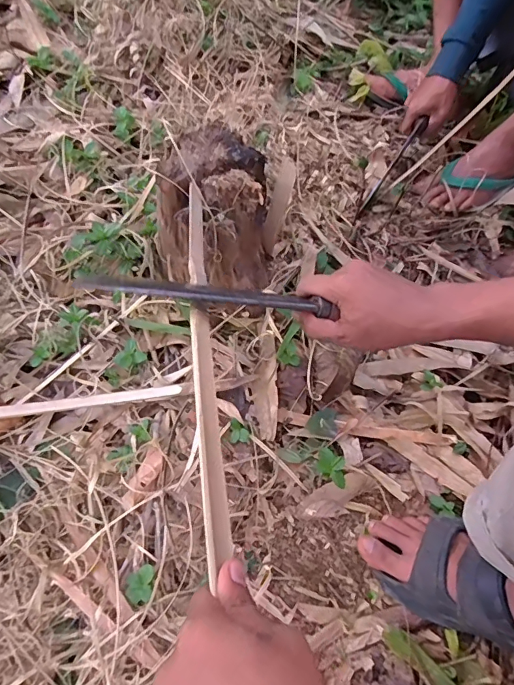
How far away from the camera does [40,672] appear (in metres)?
0.483

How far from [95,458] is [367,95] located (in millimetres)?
886

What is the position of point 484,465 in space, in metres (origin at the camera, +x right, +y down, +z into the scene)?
(0.305, 0.164, 0.595)

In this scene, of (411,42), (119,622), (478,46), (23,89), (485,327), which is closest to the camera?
(485,327)

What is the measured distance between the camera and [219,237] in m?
0.551

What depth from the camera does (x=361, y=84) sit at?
0.934m

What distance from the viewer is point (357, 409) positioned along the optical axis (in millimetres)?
644

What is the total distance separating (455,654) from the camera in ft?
1.632

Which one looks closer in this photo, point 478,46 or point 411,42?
point 478,46

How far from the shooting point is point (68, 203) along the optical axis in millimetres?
778

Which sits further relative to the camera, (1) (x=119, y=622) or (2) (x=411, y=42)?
(2) (x=411, y=42)

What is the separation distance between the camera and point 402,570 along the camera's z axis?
0.512m

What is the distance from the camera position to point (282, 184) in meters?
0.574

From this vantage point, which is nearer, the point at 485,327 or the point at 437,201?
the point at 485,327

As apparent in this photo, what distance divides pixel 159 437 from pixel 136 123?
660mm

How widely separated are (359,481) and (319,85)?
2.664 feet

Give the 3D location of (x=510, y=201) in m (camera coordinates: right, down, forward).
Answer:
(0.436, -0.243, 0.765)

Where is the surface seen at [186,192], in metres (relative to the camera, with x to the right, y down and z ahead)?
(-0.083, -0.175, 0.519)

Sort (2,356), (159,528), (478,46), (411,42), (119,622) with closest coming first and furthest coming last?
(119,622) < (159,528) < (2,356) < (478,46) < (411,42)

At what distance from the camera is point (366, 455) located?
2.039 feet

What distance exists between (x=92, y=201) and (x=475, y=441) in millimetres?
716

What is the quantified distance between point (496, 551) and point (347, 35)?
3.675 feet

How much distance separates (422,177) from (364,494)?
59.5cm
